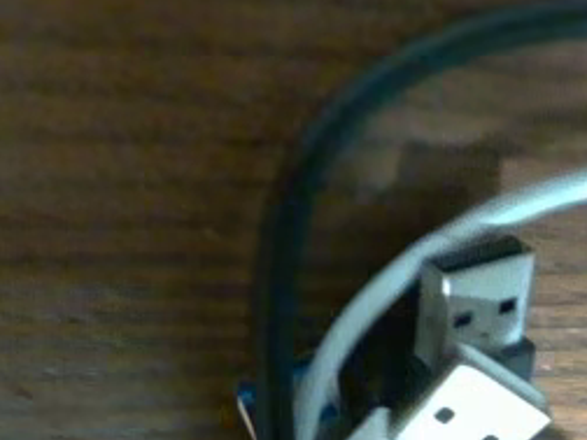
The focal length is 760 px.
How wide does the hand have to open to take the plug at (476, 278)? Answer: My estimate is 0.5 in.
